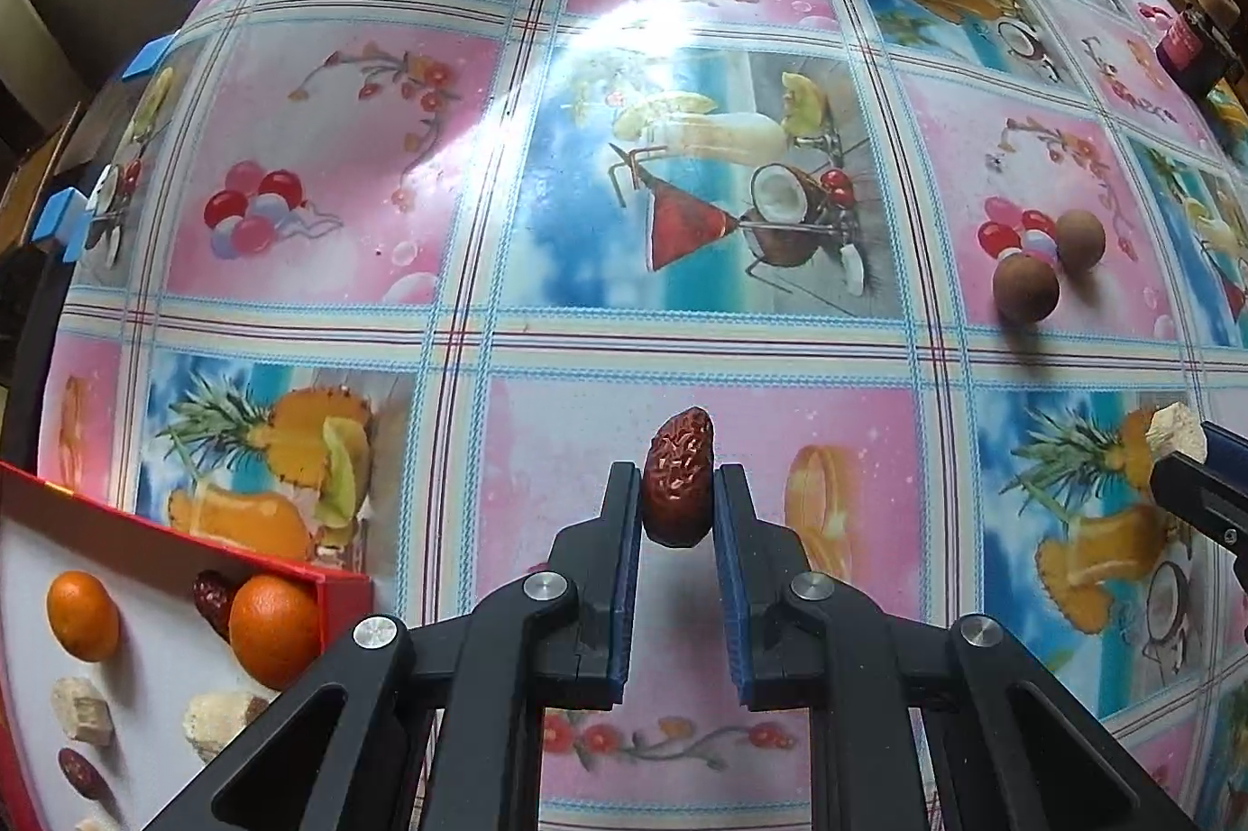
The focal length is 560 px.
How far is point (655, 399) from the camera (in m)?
0.16
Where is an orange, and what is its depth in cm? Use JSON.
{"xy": [271, 614], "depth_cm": 9.9}
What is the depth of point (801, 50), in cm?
21.1
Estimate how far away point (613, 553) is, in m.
0.09
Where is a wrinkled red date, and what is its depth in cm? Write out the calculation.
Position in the image: (677, 488)
Edge pixels: (676, 546), (678, 414)
Apparent size = sqrt((678 - 676)^2 + (546 - 414)^2) = 132 px
Actual size ≈ 3.0 cm
Depth = focal length * actual size / apparent size = 560 * 3.0 / 132 = 12.7 cm
